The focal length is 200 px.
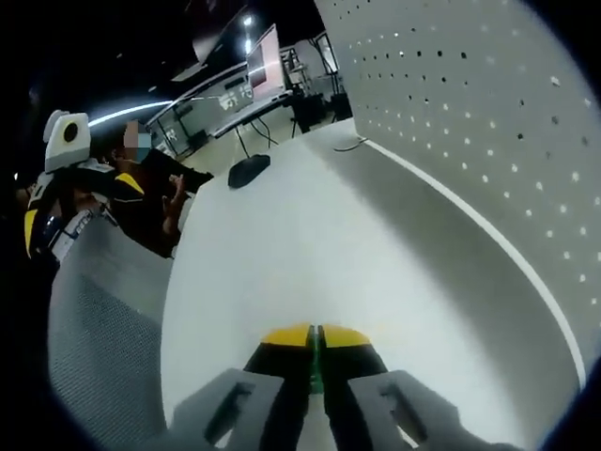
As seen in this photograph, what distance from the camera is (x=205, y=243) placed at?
0.263 metres

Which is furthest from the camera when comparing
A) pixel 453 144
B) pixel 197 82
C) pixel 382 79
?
pixel 197 82

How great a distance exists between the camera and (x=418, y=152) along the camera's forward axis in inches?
7.91

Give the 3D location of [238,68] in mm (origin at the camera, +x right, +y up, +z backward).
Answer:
(-2377, 5136, -4357)

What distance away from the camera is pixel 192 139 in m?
4.869

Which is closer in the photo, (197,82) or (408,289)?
(408,289)

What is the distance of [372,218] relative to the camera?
0.200 m

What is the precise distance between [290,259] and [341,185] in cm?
12.4

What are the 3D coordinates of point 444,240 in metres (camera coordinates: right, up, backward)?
(0.120, -0.008, -0.153)

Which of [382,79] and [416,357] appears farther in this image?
[382,79]

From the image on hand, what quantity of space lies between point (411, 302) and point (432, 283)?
0.023 meters

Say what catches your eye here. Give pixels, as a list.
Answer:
- grey chair (103, 319)
- hook (317, 378)
- plate (488, 113)

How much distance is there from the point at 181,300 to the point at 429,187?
1.093 feet

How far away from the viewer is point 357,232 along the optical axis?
19.3 cm

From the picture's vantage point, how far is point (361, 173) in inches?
10.41

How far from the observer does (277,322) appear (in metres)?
0.150

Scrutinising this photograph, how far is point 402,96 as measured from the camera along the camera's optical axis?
16.9 centimetres

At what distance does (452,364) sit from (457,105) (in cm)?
19.7
